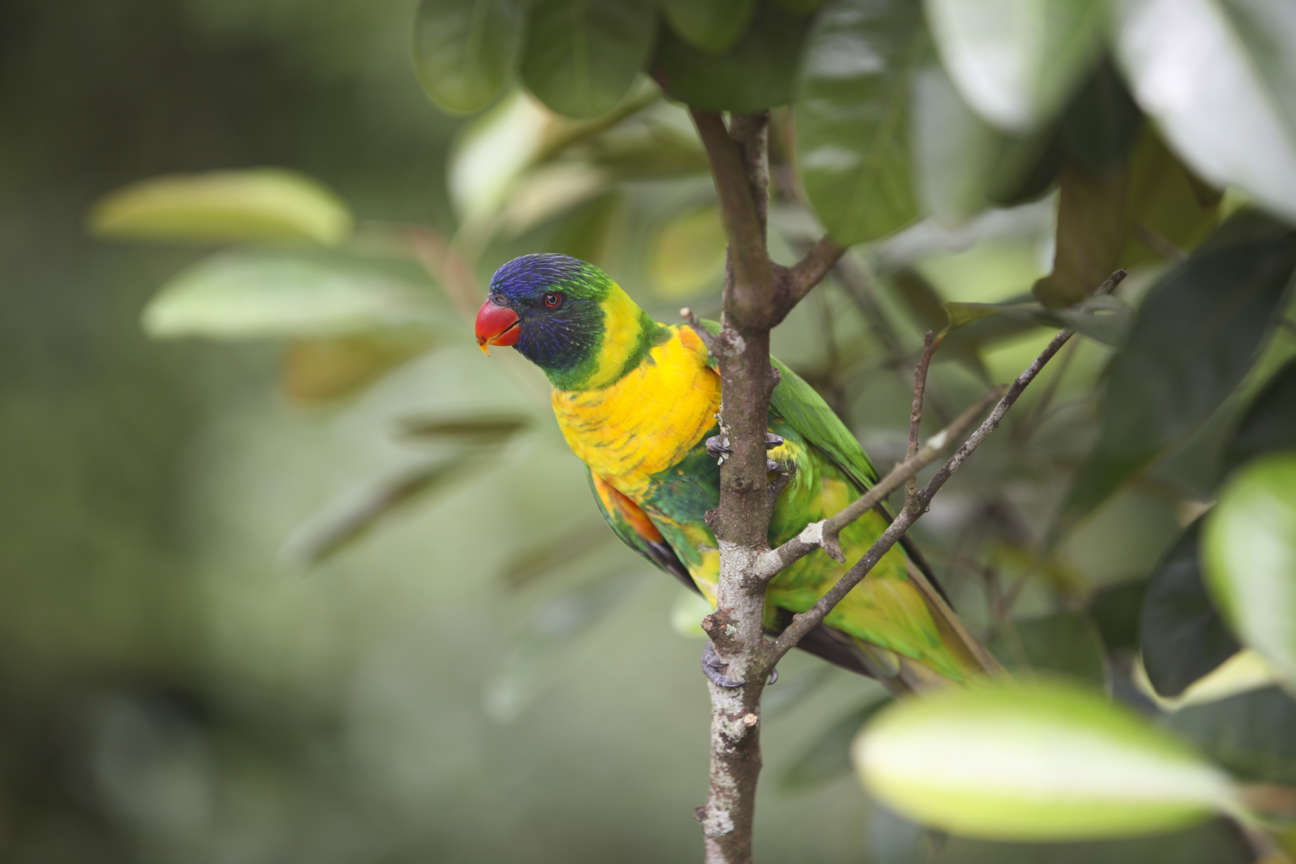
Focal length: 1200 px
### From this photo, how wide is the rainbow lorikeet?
Around 90 millimetres across.

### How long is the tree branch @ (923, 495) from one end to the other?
close to 152 millimetres

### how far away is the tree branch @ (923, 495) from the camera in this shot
It's about 347 millimetres away.

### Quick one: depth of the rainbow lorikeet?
The camera is 460 millimetres from the rainbow lorikeet.

